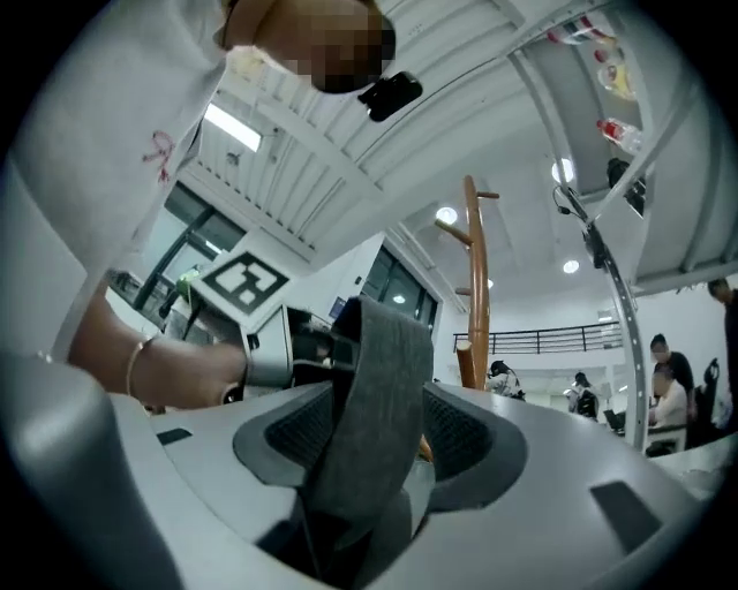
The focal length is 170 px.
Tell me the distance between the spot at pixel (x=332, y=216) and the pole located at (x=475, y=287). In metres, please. 2.292 m
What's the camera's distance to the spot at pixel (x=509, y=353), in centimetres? 405.2 cm
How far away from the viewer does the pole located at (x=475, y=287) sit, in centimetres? 25.9 cm
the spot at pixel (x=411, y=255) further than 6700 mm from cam no
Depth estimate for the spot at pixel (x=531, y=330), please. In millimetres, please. 3778 mm
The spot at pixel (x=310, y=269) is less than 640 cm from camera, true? yes
